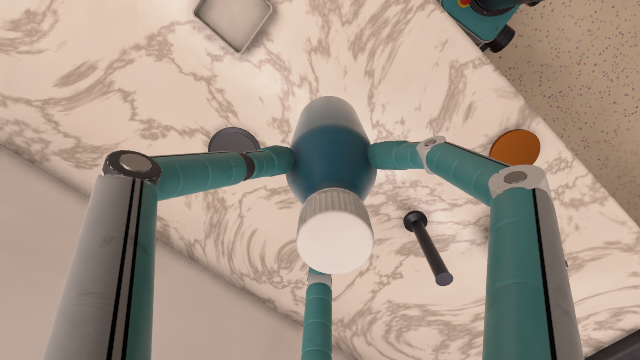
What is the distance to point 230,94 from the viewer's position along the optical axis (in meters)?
0.57

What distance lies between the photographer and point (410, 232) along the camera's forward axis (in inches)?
27.37

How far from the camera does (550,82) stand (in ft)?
4.64

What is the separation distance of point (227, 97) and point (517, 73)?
1413 mm

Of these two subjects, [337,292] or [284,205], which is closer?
[284,205]

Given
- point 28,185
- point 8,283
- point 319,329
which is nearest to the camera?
point 319,329

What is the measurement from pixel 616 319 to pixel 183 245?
1134 mm

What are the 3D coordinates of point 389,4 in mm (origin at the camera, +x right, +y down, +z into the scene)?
(117, -297, 508)

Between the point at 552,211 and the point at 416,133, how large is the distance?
0.55 metres

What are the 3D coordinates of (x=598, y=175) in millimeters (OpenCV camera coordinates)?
(1484, -24, 1602)

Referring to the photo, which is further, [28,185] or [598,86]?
[598,86]

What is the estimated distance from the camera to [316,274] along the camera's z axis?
0.546ft

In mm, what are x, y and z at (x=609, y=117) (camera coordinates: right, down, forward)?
(1421, -307, 1476)

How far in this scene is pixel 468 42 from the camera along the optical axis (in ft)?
1.74

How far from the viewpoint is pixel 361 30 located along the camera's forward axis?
0.53 metres

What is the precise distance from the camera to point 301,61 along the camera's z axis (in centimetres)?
54.8

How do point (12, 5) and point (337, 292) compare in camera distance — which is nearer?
point (12, 5)

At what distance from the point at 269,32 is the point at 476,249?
2.135 ft

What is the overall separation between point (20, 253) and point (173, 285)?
0.26 m

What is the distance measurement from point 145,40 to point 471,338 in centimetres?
104.9

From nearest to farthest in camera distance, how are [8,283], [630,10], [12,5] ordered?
[8,283]
[12,5]
[630,10]

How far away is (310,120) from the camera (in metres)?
0.19

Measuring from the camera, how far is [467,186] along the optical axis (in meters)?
0.10
